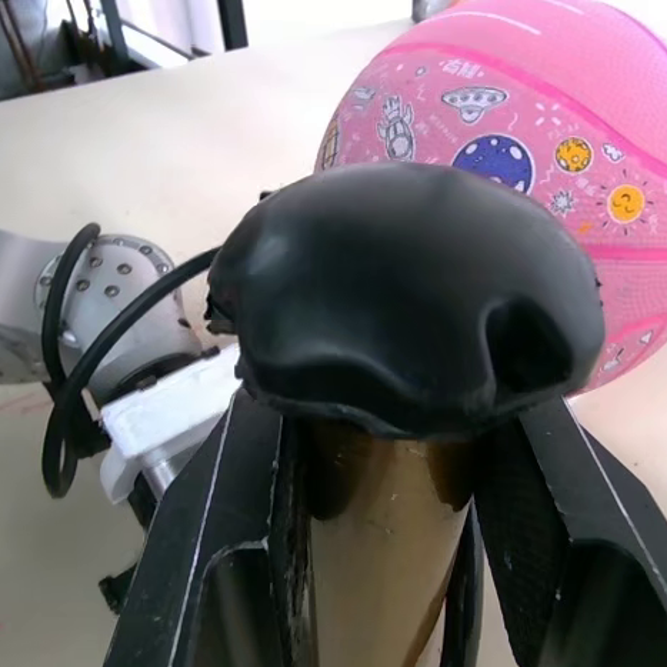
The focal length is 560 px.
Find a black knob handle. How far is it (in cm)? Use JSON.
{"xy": [404, 286], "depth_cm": 5.7}
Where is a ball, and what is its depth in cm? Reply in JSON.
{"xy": [583, 159], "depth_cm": 18.0}
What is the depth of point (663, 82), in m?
0.187
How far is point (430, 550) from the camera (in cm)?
8.1
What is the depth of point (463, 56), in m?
0.201
